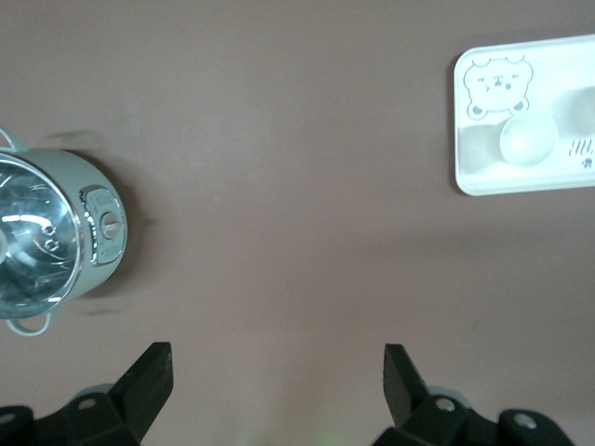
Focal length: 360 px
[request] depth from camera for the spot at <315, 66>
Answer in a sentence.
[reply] Relative to the camera, the spot at <315, 66> sits at a depth of 56.1 centimeters.
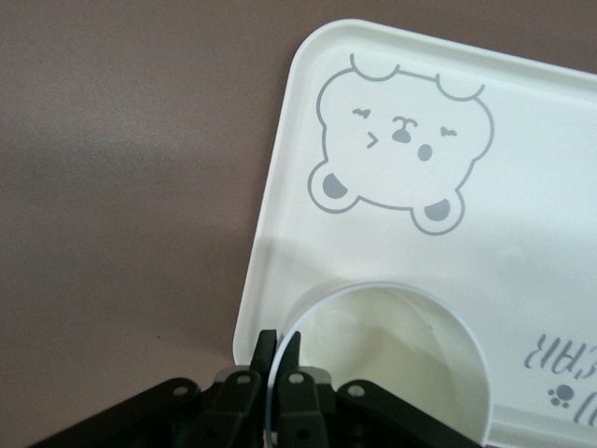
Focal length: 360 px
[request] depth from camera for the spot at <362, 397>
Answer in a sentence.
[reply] Relative to the camera, the spot at <362, 397> sits at a depth of 10.7 centimeters.
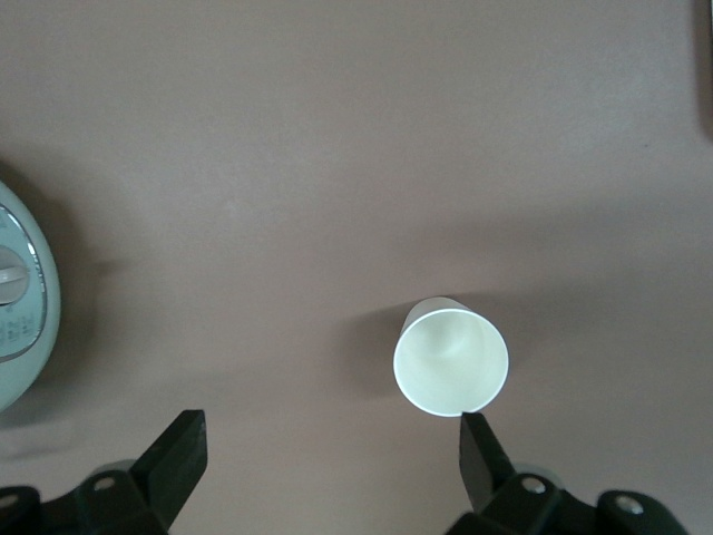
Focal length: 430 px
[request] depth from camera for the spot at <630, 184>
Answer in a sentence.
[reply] Relative to the camera, the spot at <630, 184> sits at a depth of 35.0 centimeters.
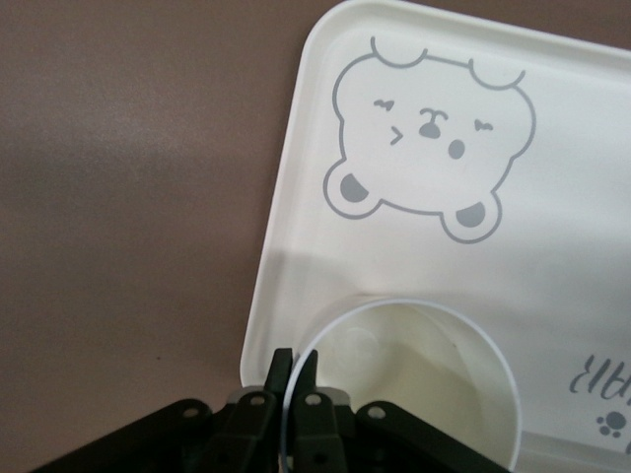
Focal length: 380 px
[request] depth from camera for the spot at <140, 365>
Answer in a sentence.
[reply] Relative to the camera, the spot at <140, 365> sits at a depth of 21.7 centimeters.
